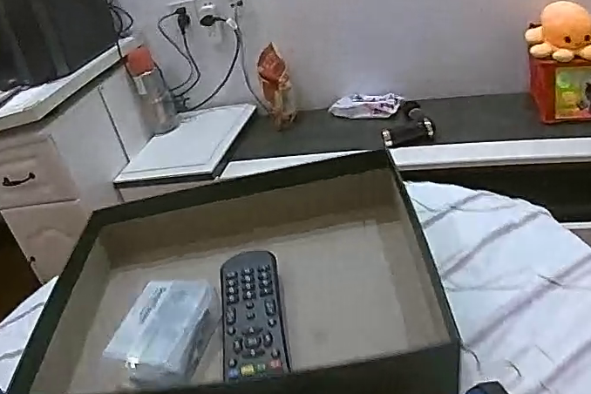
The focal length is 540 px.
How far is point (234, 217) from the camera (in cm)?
49.2
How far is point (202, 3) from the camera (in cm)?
143.9
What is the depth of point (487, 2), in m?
1.182
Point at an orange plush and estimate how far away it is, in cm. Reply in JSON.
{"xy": [567, 32], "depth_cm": 97.5}
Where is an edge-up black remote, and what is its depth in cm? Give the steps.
Pixel: (251, 304)
Endpoints: (222, 317), (282, 310)
Span in pixels = sqrt((282 - 222)**2 + (317 - 310)**2) = 60 px
Actual span ~ 4.3 cm
Distance = focal length * actual span / span in pixels = 540 * 4.3 / 60 = 38.7 cm
